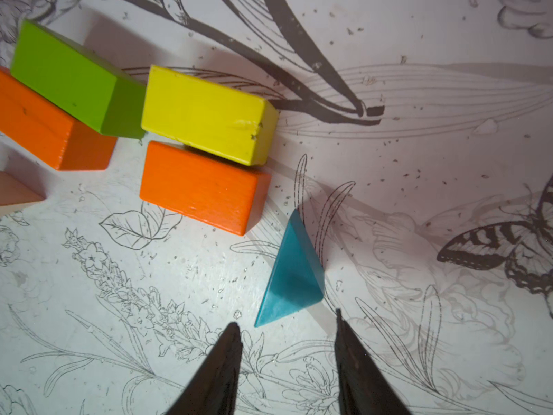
Input: Does the teal triangle sit sideways between the green block located at (76,80) and the image's left edge?
Output: No
Input: A point one quarter of the way from the orange block located at (54,136) toward the yellow block located at (222,120) lies on which side of the orange block located at (54,136), left or right?
Output: Right
Input: Which way would you flick the yellow block located at (222,120), right or left from the camera's view, to shrink its gap to the orange block located at (54,136)?
Output: Left
Input: If you listed the objects in the order a Hebrew reader scans a line, which comes last, the green block located at (76,80) or the teal triangle?
Output: The green block
Input: Sweeping your gaze down the frame from its upper edge, which would you notice first, the green block located at (76,80) or the teal triangle?
Output: The green block
